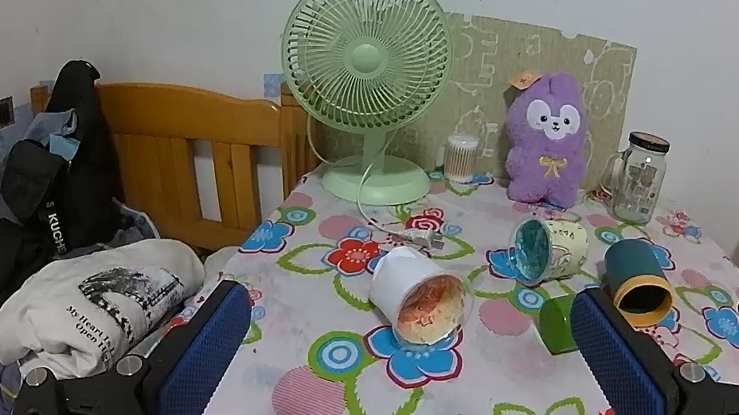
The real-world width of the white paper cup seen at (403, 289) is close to 63mm.
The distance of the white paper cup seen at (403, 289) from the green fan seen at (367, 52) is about 278mm.
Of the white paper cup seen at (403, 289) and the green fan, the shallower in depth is the white paper cup.
